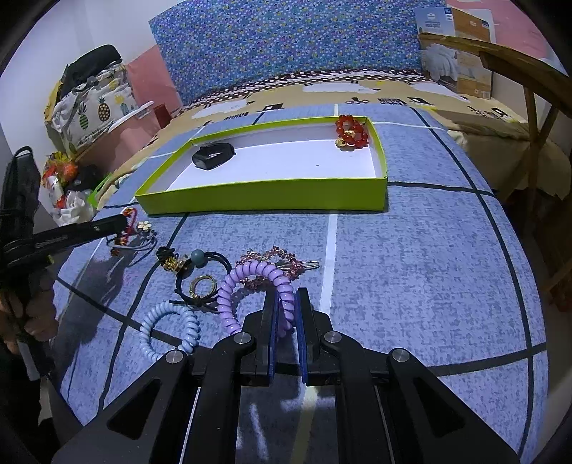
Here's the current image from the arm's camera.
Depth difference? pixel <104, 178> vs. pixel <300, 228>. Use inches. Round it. 28
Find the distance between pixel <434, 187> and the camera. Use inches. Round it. 7
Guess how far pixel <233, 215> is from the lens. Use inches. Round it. 8
